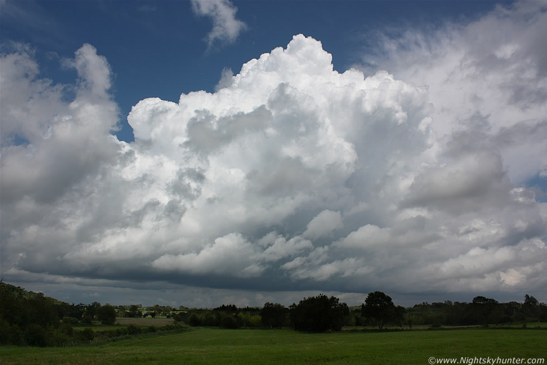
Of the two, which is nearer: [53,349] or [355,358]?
[355,358]

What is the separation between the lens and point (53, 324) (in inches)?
2844

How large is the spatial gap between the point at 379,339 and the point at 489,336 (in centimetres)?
1764

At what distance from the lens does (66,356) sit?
3809 centimetres

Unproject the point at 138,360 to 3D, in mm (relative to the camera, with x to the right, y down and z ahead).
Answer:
(-13046, 17108, 35625)

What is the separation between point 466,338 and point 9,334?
2760 inches

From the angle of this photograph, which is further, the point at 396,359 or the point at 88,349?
the point at 88,349

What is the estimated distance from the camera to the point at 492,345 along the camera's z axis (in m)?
43.8

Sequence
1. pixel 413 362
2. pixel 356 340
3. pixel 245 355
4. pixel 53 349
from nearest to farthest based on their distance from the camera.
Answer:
pixel 413 362
pixel 245 355
pixel 53 349
pixel 356 340

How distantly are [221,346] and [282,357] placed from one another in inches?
743

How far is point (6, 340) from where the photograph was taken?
182ft

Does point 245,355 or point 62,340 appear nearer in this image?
point 245,355

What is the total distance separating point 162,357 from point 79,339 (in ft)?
140

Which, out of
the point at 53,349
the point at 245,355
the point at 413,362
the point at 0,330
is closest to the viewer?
the point at 413,362

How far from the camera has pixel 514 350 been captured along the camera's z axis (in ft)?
128

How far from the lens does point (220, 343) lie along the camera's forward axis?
236ft

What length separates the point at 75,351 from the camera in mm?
44750

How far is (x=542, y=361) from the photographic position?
1299 inches

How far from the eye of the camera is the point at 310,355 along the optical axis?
3775cm

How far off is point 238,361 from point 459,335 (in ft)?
166

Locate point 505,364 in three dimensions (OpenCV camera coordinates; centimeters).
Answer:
(2012, 1574, 3206)

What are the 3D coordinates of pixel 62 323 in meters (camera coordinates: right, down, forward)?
(-45.23, 30.23, 79.12)

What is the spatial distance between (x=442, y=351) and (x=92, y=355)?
1461 inches
